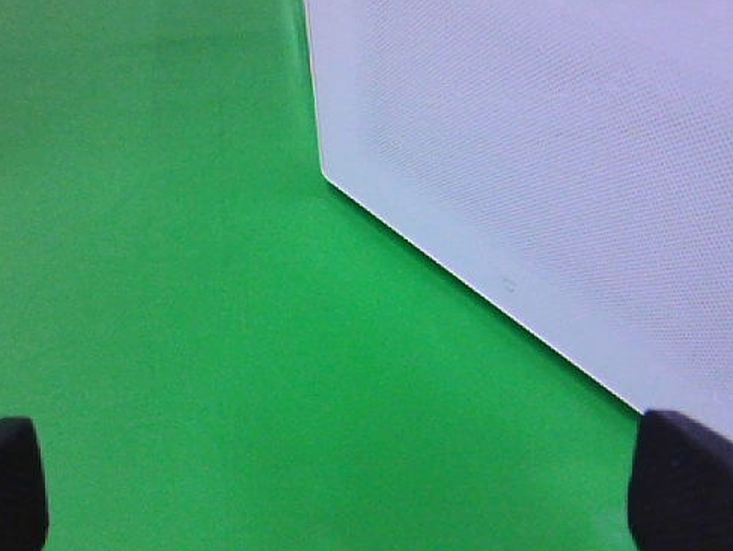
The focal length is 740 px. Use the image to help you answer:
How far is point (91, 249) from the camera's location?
0.527m

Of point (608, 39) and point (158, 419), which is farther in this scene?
point (158, 419)

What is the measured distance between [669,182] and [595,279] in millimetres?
78

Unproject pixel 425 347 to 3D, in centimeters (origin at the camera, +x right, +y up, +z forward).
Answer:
(3.6, -4.4, 45.7)

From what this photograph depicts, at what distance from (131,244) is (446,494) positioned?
285 millimetres

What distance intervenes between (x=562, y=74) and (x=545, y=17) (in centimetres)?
2.5

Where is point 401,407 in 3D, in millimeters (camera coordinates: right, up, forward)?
(20, -76, 430)

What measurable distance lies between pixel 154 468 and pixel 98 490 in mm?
31

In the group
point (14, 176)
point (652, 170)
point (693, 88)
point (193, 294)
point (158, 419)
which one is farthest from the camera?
point (14, 176)

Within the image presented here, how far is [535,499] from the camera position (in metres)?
0.390

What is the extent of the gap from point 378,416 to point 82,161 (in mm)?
337

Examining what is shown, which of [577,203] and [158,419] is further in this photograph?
[158,419]

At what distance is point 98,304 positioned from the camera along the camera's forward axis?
19.37 inches

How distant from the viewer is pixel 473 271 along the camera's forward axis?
46.6 cm

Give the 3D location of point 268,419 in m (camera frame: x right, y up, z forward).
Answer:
(-0.057, -0.083, 0.428)

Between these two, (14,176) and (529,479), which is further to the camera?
(14,176)

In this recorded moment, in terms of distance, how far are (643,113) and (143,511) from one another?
0.312m

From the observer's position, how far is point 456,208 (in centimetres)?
44.2

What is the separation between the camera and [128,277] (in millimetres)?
506

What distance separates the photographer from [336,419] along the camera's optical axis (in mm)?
426

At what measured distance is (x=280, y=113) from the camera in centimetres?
62.1

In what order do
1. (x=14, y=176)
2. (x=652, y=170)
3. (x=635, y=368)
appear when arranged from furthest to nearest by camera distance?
(x=14, y=176) → (x=635, y=368) → (x=652, y=170)

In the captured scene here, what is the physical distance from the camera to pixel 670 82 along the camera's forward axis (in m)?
0.291
